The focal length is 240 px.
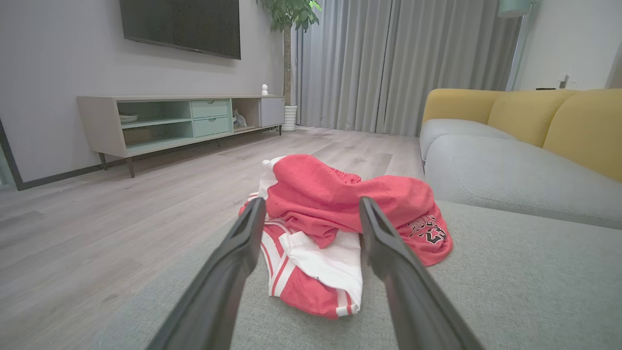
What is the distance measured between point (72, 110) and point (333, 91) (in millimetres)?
3139

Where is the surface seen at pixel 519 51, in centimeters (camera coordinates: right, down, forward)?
(243.8, -157.1, 264.4)

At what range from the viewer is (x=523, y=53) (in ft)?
8.320

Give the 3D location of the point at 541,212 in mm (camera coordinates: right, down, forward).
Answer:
(564, 67, 559)

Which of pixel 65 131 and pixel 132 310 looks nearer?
pixel 132 310

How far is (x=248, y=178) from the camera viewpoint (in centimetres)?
160.7

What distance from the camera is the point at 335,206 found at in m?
0.285

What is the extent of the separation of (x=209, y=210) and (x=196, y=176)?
1.846 ft

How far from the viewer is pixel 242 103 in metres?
2.679

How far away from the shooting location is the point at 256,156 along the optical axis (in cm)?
212.7

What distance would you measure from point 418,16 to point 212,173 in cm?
330.2

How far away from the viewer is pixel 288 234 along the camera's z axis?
0.957 feet

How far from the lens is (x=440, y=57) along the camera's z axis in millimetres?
3095

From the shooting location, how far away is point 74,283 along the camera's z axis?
70.8cm

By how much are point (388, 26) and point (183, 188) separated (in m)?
3.375

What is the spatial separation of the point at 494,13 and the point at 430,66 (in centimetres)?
88.8

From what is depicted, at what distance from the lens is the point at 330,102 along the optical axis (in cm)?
380.7

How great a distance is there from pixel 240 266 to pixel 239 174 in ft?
5.562

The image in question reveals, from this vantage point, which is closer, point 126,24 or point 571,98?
point 571,98

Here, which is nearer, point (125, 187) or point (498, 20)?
point (125, 187)

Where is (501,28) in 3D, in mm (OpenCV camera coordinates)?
(2323, -1922, 2766)

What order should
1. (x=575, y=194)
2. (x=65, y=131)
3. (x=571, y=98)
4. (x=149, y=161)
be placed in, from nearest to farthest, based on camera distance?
(x=575, y=194)
(x=571, y=98)
(x=65, y=131)
(x=149, y=161)

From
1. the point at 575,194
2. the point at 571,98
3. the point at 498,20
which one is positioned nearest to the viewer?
the point at 575,194
